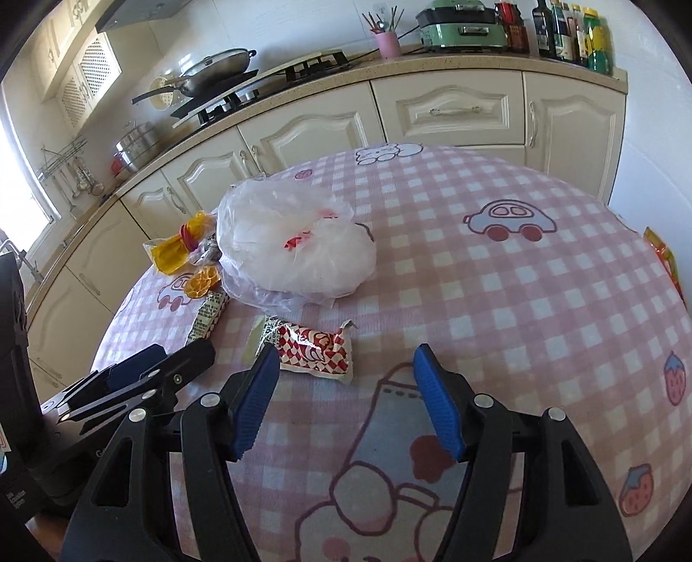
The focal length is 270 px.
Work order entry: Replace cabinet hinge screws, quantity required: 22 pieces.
Prompt: What distance separates the point at [225, 450] from the camera? In mm, please. Roughly is fine.
Response: 60

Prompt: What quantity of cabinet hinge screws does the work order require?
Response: The work order requires 22 pieces.

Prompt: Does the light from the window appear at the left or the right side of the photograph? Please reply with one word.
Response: Left

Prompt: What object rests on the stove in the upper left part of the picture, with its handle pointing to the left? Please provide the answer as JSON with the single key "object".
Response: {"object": "frying pan"}

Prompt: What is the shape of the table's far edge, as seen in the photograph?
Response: Curved and rounded

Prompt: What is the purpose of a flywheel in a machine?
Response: A flywheel stores rotational energy and helps to keep the speed of a machine steady.

